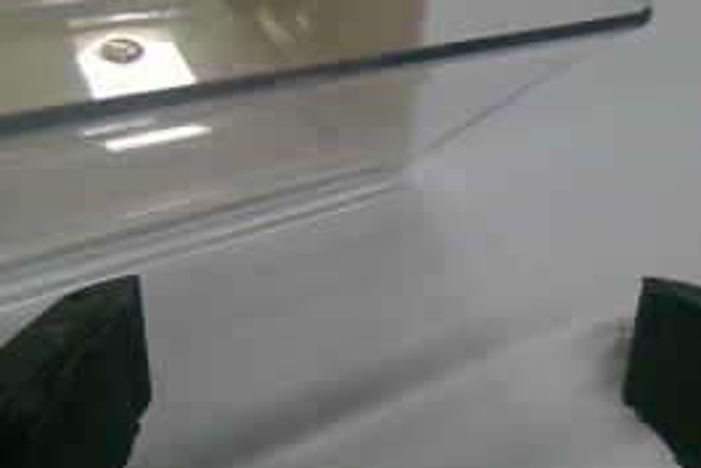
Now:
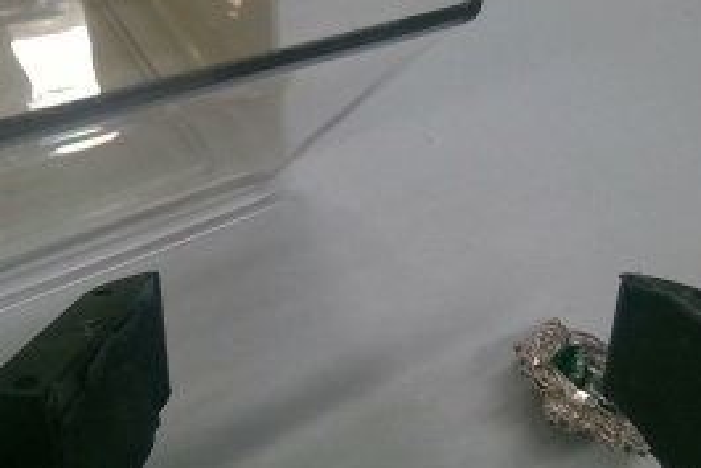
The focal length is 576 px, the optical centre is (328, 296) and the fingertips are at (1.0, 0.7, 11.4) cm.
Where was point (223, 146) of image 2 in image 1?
[358, 135]
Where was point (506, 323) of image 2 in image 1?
[604, 311]
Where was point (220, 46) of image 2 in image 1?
[359, 40]
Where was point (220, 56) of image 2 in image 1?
[357, 50]
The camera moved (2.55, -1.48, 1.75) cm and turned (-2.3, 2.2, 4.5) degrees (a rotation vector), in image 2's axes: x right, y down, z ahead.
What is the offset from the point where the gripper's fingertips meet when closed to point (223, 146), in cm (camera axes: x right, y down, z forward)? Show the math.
In image 1: (358, 135)
Lens distortion: small
With the camera's turn undone = (358, 135) rotated by (2.3, -2.2, -4.5) degrees = (322, 109)
Parallax in x = 322 - 223 = 99 px
Pixels from centre = 322 - 328 = -6 px
Depth = (focal length * move right - pixels from centre * move ahead) / parallax = (576 * 2.55 - (-6) * 1.75) / 99 = (1468.8 - (-10.5)) / 99 = 1479.3 / 99 = 14.9 cm
Right of the camera = (x - centre x) * depth / focal length = (223 - 328) * 14.9 / 576 = -2.7 cm
Down from the camera = (y - centre y) * depth / focal length = (146 - 296) * 14.9 / 576 = -3.9 cm
Offset = (right, down, depth) - fingertips = (-2.7, -3.9, 14.9) - (1.0, 0.7, 11.4) = (-3.7, -4.6, 3.5) cm
If I closed now, would that point be between the fingertips? no
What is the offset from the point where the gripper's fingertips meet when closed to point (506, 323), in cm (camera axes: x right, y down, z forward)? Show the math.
In image 1: (604, 311)
Lens distortion: small
With the camera's turn undone = (604, 311) rotated by (2.3, -2.2, -4.5) degrees = (577, 267)
Parallax in x = 577 - 506 = 71 px
Pixels from centre = 577 - 328 = 249 px
Depth = (focal length * move right - pixels from centre * move ahead) / parallax = (576 * 2.55 - 249 * 1.75) / 71 = (1468.8 - 435.75) / 71 = 1033.05 / 71 = 14.5 cm
Right of the camera = (x - centre x) * depth / focal length = (506 - 328) * 14.5 / 576 = 4.5 cm
Down from the camera = (y - centre y) * depth / focal length = (323 - 296) * 14.5 / 576 = 0.7 cm
Offset = (right, down, depth) - fingertips = (4.5, 0.7, 14.5) - (1.0, 0.7, 11.4) = (3.5, 0.0, 3.1) cm
If I closed now, would that point be between the fingertips? no
